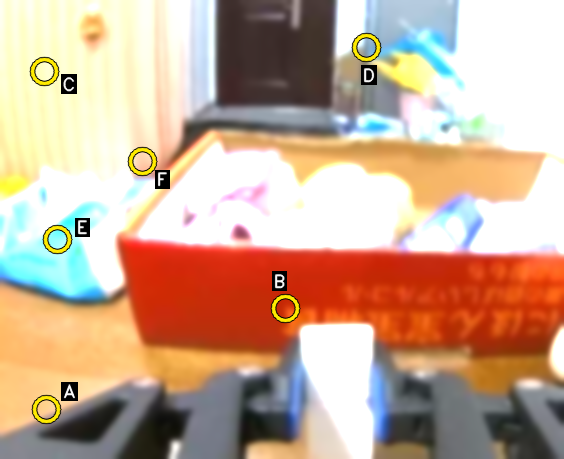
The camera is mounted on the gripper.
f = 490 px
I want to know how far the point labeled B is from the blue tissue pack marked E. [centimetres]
The Euclidean distance from the point labeled B to the blue tissue pack marked E measures 17.5 centimetres.
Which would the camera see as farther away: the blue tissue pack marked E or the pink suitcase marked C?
When the blue tissue pack marked E and the pink suitcase marked C are compared by camera distance, the farther is the pink suitcase.
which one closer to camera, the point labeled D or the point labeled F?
From the camera's viewpoint, the closer of the point labeled D and the point labeled F is the point labeled F.
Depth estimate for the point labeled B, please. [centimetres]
From where the picture was taken, the point labeled B is about 24.8 centimetres away.
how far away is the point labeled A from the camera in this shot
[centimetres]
Seen from the camera, the point labeled A lies at a depth of 22.0 centimetres.
